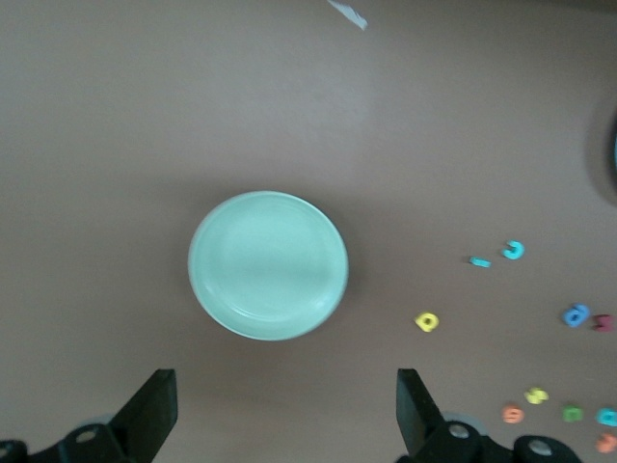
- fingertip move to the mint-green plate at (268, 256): 5cm to the left, then 1cm up, then 33cm forward
